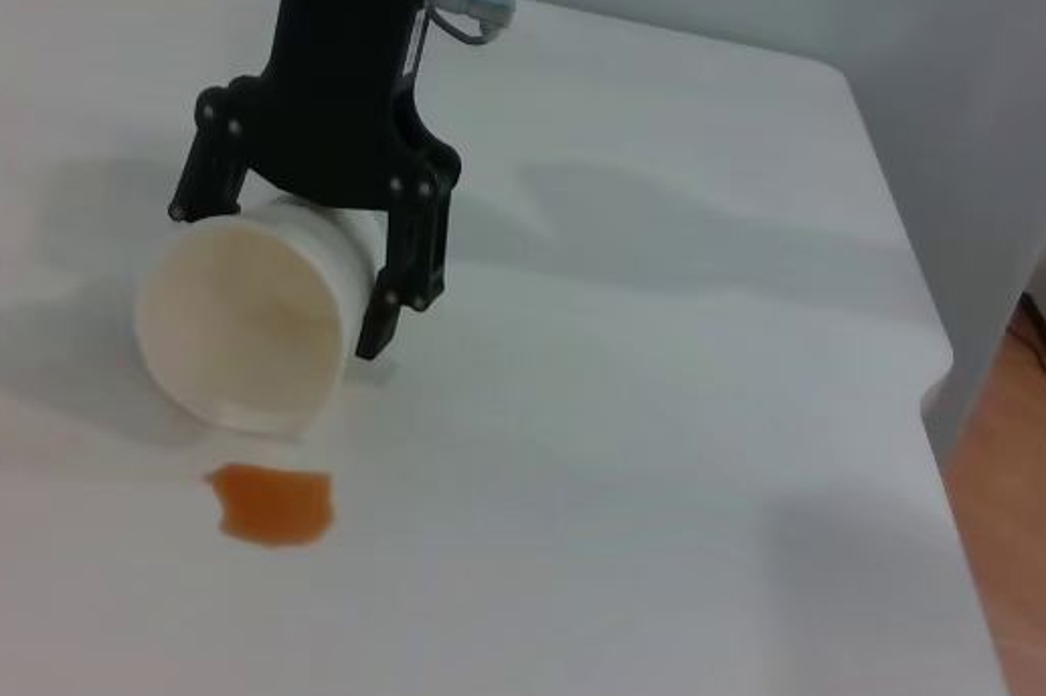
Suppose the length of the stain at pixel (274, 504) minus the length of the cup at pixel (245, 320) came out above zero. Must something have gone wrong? Yes
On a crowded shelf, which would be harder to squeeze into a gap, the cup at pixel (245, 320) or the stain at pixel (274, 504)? The cup
